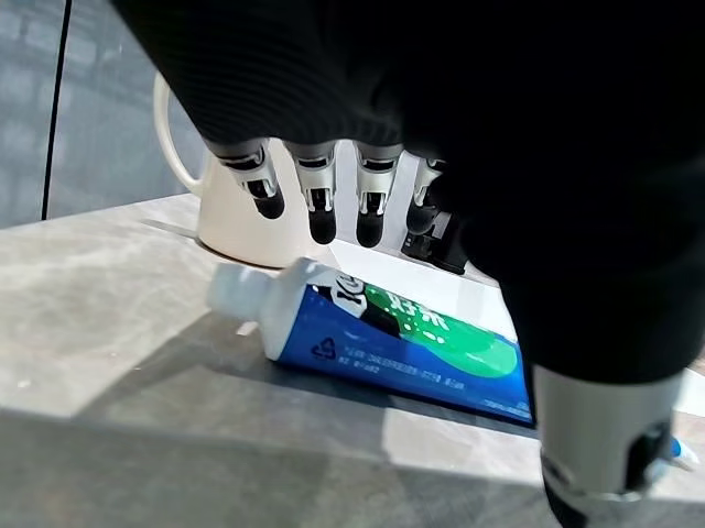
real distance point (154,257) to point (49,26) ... 429 mm
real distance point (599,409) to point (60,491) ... 110 mm
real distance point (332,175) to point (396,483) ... 112 mm
